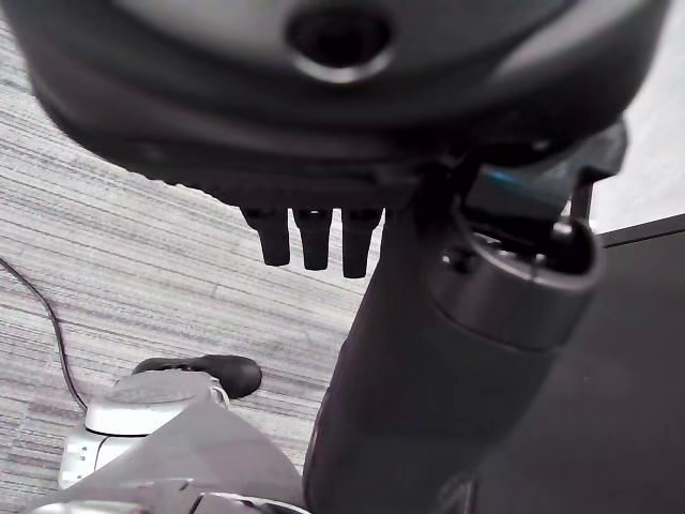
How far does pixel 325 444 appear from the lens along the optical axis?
0.102m

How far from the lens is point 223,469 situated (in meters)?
0.145

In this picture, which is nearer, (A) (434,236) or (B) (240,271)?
(A) (434,236)

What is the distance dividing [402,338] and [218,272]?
611 mm

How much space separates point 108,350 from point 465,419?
652 millimetres

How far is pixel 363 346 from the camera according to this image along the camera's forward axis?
0.081 meters

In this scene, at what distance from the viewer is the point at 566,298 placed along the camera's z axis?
5.6 cm

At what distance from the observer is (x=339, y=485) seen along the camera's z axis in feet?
0.345

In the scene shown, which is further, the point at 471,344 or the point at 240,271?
the point at 240,271

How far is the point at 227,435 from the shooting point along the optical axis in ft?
0.601

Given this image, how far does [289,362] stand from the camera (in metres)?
0.644

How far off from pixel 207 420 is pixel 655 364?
364 millimetres

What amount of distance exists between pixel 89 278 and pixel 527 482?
0.704 meters

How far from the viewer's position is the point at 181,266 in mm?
608

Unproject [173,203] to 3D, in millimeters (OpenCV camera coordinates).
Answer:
(-326, -125, 625)

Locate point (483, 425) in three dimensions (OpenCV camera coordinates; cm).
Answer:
(3.2, 3.5, 7.4)

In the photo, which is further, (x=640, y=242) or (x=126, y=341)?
(x=126, y=341)

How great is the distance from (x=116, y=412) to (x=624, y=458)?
0.449 m

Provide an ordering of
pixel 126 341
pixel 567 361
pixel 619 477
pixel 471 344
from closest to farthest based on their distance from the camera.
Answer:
pixel 471 344
pixel 619 477
pixel 567 361
pixel 126 341

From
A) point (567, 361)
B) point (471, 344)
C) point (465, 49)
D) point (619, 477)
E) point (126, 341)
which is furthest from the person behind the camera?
point (126, 341)

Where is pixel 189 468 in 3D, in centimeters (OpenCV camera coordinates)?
(-6.7, 8.7, 14.2)

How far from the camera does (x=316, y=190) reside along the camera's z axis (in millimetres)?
64

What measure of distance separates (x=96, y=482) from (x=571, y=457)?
0.394 metres
